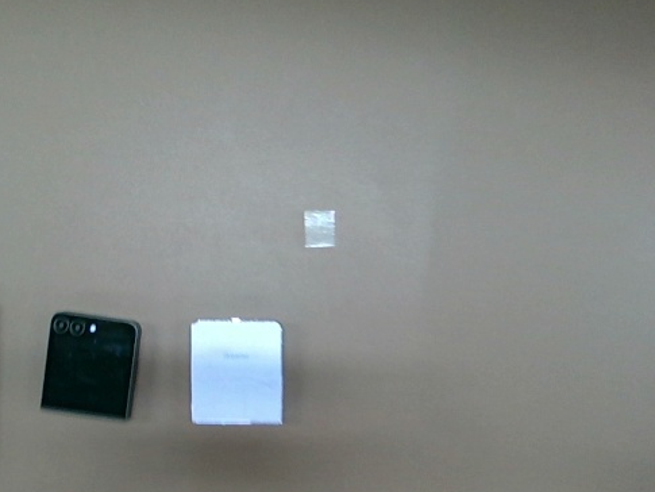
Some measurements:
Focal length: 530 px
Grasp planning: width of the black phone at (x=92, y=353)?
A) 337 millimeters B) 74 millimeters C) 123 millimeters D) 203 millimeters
B)
